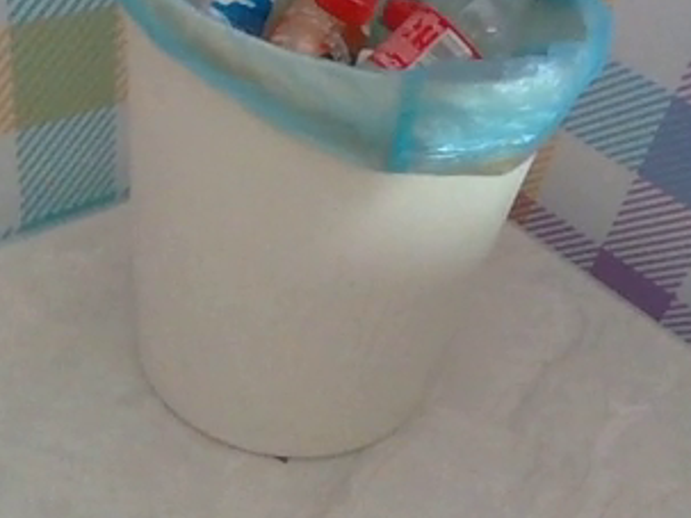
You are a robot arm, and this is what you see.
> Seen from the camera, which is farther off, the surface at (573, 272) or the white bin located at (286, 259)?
The surface at (573, 272).
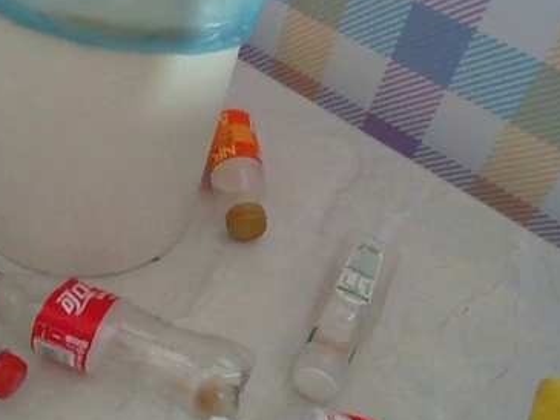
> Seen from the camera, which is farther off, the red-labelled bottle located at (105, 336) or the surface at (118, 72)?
The red-labelled bottle located at (105, 336).
